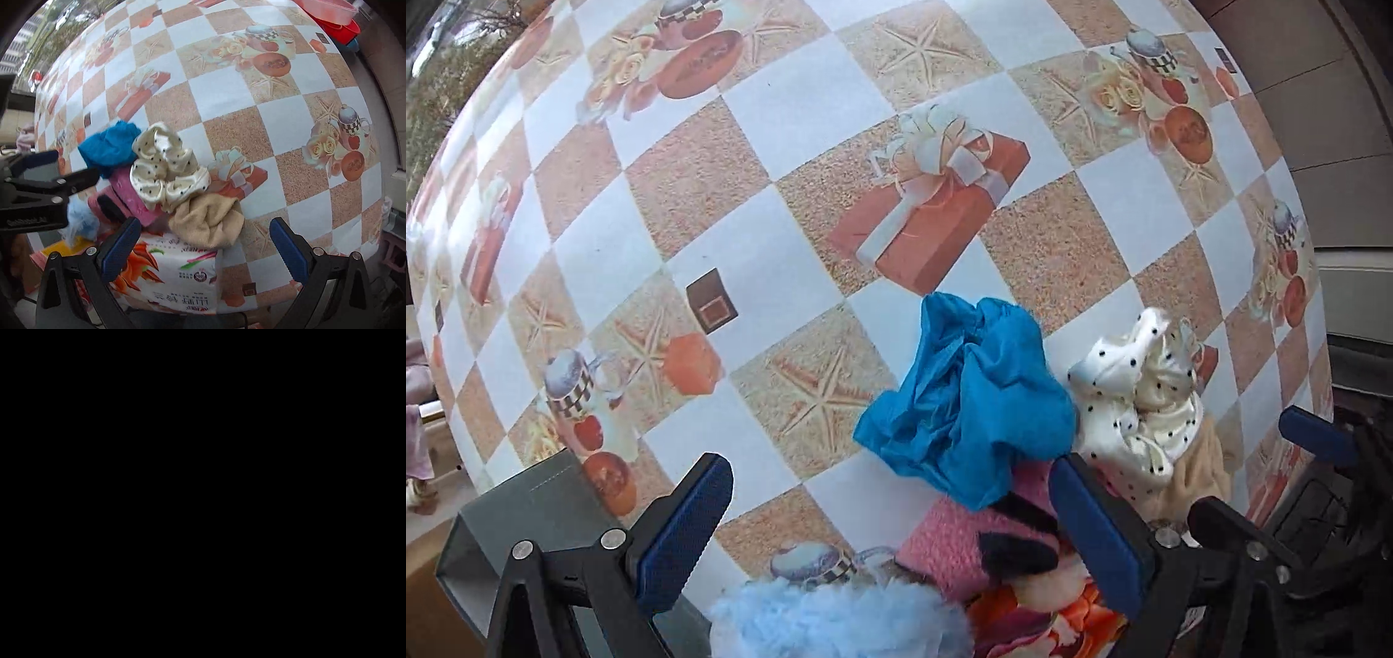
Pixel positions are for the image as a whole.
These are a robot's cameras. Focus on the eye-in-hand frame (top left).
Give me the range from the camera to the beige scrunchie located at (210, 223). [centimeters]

13.7 cm

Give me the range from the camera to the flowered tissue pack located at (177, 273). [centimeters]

12.7 cm

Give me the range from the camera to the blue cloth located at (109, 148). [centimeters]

13.8 cm

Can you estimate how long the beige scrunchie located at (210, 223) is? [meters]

0.076 m

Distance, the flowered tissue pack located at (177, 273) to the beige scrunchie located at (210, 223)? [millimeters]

61 mm

